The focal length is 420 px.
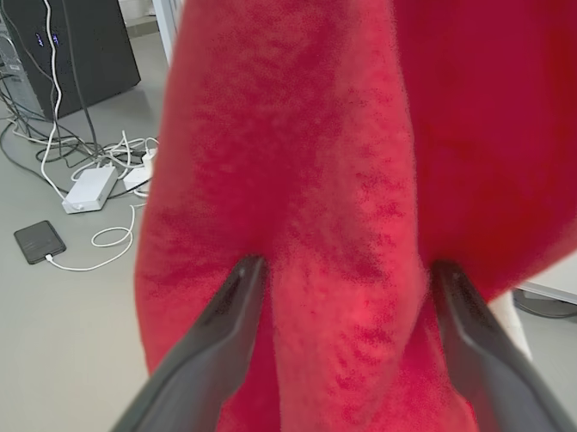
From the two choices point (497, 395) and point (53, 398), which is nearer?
point (497, 395)

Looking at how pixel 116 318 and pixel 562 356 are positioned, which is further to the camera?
pixel 116 318

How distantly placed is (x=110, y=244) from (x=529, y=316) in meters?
0.934

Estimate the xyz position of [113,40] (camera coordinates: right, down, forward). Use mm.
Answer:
(-789, -797, 2088)

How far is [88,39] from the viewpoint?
1951 mm

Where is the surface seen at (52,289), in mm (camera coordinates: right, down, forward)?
(-492, 156, 939)

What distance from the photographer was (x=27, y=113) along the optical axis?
1.807 metres

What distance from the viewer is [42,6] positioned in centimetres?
165.3

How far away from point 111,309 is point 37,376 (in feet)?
0.545

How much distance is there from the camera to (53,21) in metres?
1.703

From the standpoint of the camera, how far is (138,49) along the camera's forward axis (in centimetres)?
287.7

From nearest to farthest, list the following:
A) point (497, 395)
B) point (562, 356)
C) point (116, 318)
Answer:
point (497, 395) < point (562, 356) < point (116, 318)

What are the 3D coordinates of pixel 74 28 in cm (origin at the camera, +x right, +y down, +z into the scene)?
(-86.7, -76.3, 188.3)

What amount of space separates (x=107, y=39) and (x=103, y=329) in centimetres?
165.3

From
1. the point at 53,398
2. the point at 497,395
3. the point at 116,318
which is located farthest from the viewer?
the point at 116,318

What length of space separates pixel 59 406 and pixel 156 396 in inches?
29.62

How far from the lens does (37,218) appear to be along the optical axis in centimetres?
119.4

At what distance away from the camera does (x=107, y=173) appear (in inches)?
52.02

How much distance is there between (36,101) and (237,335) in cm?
194.7

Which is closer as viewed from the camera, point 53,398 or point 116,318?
point 53,398

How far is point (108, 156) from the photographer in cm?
143.6

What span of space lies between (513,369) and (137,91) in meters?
2.363

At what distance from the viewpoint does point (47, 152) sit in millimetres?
1558
